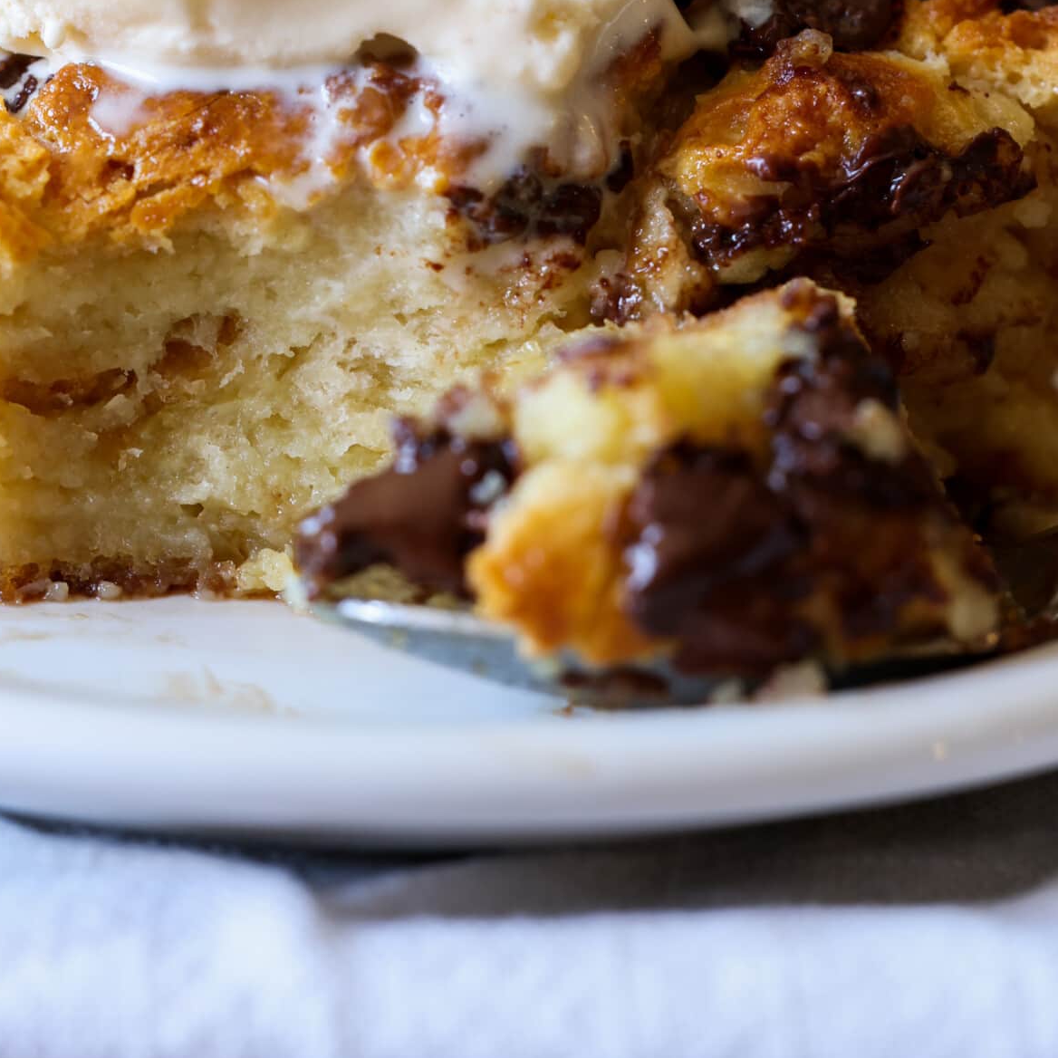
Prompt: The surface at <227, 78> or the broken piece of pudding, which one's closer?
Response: the broken piece of pudding

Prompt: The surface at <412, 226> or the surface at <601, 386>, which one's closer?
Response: the surface at <601, 386>

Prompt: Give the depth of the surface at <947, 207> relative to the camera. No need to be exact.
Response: 0.26m

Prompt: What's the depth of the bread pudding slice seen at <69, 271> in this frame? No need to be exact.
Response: 0.26m

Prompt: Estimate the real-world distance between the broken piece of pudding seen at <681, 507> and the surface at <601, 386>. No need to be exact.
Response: 0.01m

